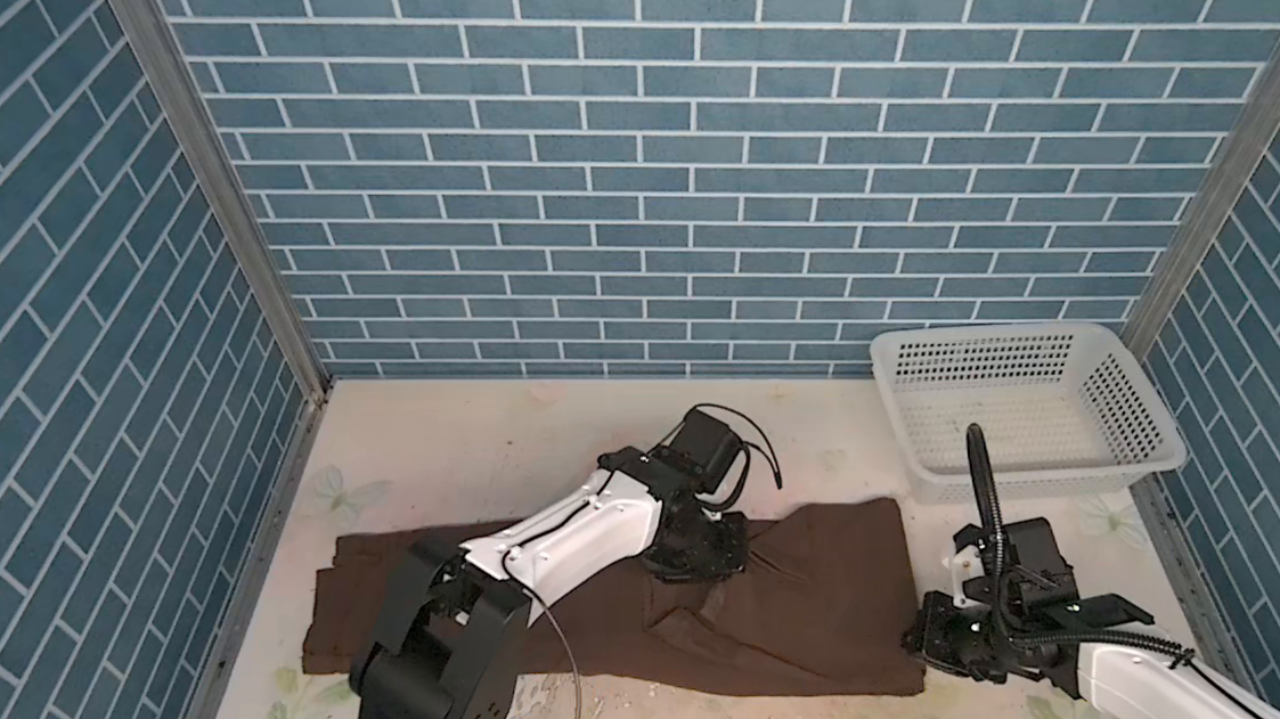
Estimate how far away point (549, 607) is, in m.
0.60
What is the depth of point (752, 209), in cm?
104.9
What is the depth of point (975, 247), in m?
1.09
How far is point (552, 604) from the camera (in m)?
0.61
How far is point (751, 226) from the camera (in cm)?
106.9
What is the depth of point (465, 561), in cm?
55.5
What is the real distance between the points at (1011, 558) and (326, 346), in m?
0.99
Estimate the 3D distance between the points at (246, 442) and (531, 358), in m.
0.40
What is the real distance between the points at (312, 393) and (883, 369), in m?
0.84
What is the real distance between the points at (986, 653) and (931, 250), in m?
0.57
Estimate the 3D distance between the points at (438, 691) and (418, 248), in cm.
73.0
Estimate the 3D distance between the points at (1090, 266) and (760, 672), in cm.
70.4
